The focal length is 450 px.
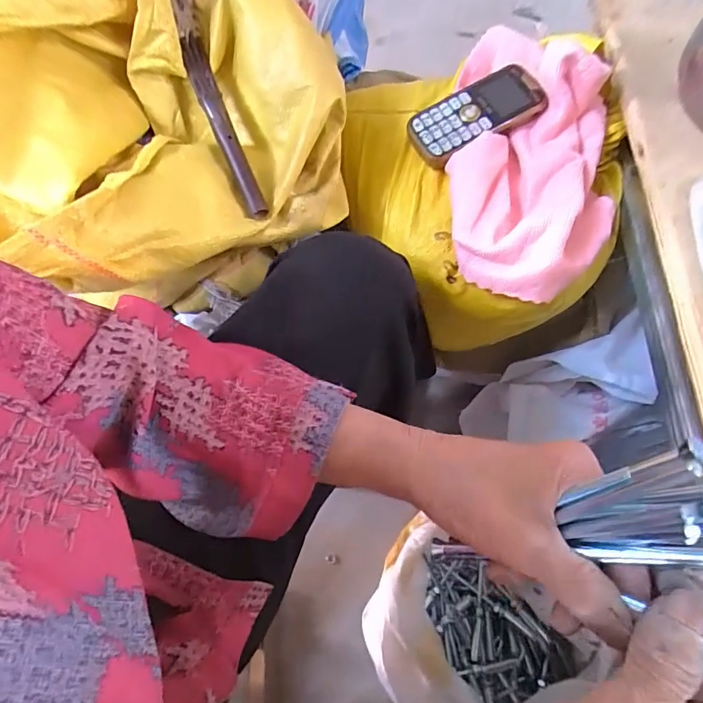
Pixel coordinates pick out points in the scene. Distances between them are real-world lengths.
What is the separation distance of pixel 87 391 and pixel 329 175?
0.282m

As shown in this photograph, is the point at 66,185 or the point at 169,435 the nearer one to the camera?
the point at 169,435

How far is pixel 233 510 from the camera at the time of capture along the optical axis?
280mm

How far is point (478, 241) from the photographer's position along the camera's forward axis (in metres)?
0.414

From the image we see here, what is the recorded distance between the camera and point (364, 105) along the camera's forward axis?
19.74 inches

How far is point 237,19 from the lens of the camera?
35.7 cm

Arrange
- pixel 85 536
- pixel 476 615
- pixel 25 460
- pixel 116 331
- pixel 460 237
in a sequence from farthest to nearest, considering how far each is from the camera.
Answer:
pixel 476 615 → pixel 460 237 → pixel 116 331 → pixel 85 536 → pixel 25 460

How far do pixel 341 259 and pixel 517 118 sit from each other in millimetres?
241

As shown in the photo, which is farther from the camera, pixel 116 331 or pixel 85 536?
pixel 116 331

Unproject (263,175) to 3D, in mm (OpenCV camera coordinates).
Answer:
(-80, -160, 412)

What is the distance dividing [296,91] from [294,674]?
0.704 meters

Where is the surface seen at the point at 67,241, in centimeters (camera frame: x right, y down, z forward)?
(-18.9, -7.3, 30.2)

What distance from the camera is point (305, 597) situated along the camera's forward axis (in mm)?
654

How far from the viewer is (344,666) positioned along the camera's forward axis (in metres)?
0.634

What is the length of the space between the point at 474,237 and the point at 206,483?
1.012 feet

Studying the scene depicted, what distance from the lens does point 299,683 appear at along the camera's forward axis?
62.0 centimetres

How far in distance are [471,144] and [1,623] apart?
463 millimetres

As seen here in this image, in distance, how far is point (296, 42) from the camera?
367mm

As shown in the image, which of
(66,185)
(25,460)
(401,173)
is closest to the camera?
(25,460)

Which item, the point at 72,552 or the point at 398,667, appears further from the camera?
the point at 398,667

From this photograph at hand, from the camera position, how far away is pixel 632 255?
17.65 inches

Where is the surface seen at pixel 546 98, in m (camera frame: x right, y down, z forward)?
(0.192, -0.249, 0.447)

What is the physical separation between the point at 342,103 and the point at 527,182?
0.612ft
